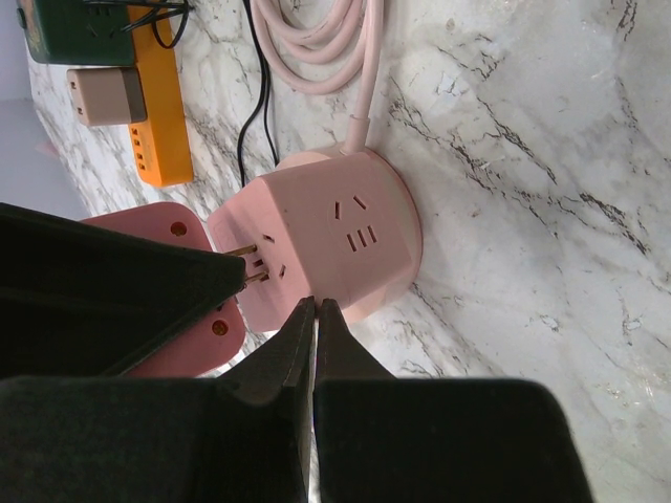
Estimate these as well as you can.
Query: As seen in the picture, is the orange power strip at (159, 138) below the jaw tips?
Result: No.
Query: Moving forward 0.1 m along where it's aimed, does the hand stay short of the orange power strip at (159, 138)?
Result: Yes.
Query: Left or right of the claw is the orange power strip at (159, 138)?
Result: Left.
